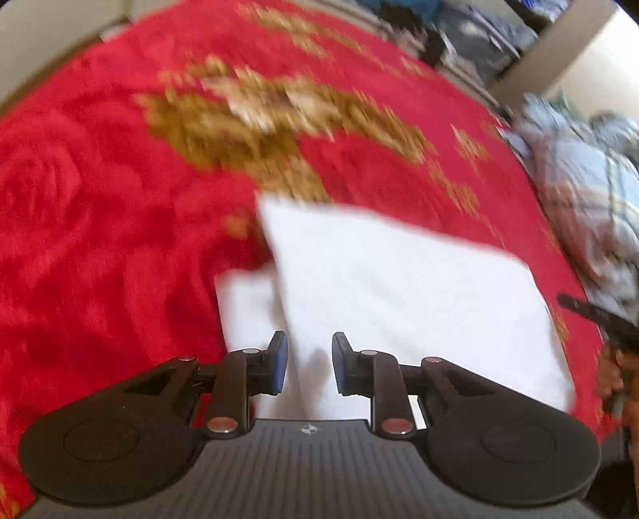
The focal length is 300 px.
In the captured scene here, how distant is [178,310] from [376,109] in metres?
0.52

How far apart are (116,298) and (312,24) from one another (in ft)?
3.40

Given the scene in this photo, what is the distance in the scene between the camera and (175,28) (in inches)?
15.91

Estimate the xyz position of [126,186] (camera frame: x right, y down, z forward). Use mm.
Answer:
(-157, -68, 210)

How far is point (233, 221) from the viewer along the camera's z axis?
0.24 meters

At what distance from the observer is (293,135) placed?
348 millimetres

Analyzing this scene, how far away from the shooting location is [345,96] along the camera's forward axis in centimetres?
48.5

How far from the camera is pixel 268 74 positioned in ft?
1.37

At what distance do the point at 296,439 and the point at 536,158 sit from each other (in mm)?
1382

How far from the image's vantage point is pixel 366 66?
0.68 m

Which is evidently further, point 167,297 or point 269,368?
point 167,297

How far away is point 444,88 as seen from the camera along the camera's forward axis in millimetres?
1063

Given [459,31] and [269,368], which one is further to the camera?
[459,31]

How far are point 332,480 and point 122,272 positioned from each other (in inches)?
7.66

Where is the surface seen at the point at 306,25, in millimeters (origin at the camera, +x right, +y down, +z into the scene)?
(-18, -765, 713)

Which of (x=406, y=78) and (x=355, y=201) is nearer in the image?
(x=355, y=201)

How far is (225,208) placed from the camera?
0.807ft
